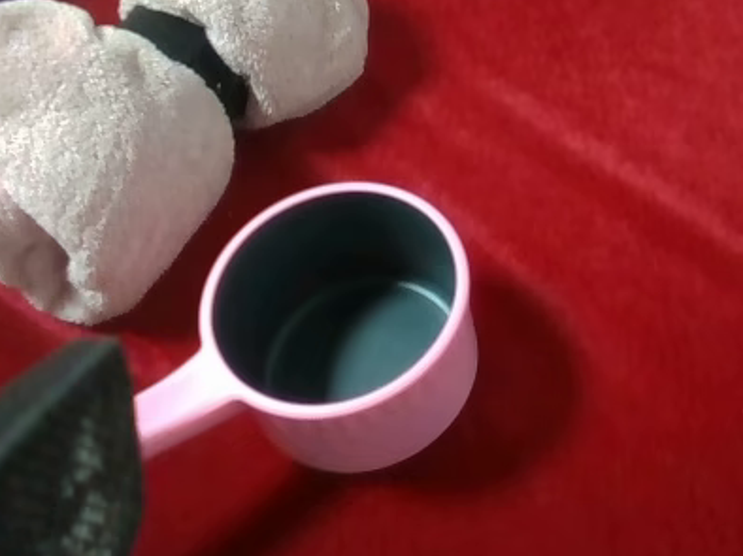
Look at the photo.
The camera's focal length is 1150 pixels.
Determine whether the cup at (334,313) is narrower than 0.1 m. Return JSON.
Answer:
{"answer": true}
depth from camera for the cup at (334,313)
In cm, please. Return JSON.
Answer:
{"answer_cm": 42.0}
